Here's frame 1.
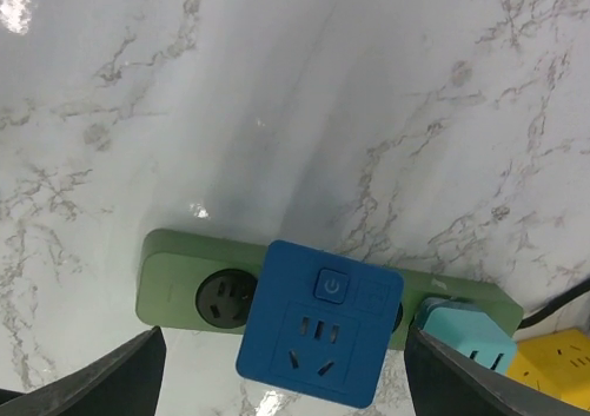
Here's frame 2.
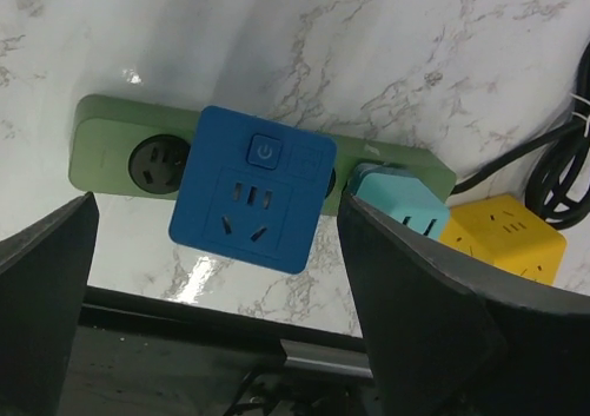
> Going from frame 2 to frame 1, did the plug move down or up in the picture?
Down
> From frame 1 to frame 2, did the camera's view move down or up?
Down
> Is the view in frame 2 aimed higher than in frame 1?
No
